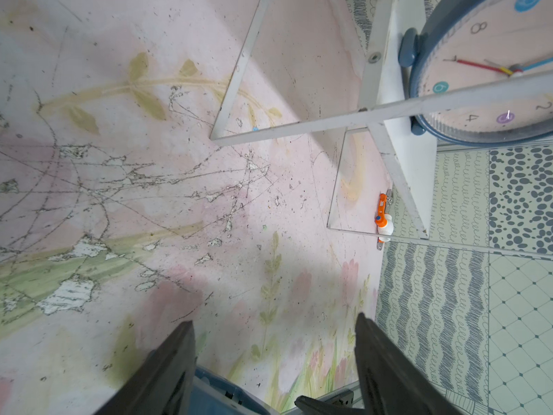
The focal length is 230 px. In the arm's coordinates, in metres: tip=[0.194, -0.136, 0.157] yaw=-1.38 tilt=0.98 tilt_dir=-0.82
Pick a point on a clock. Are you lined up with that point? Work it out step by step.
Clock: at (480, 42)
Going straight down, the gripper lands at: (133, 268)
Offset right in the picture ≈ 0.124 m
Offset up in the picture ≈ 0.144 m
Picture right, in the arm's axes = (cos(yaw), sin(yaw)) = (cos(-1.38), sin(-1.38)) = (0.190, -0.982)
Picture up, in the arm's axes = (-sin(yaw), cos(yaw)) = (0.982, 0.190)
Move = offset right · picture right + offset up · picture up = 0.124 · (0.190, -0.982) + 0.144 · (0.982, 0.190) = (0.165, -0.094) m
Goal = tip + move = (0.194, -0.136) + (0.165, -0.094) = (0.359, -0.230) m
Length of the move = √(0.165² + (-0.094)²) = 0.190 m
Lined up (within 0.02 m)? 0.190 ≥ 0.02, so no
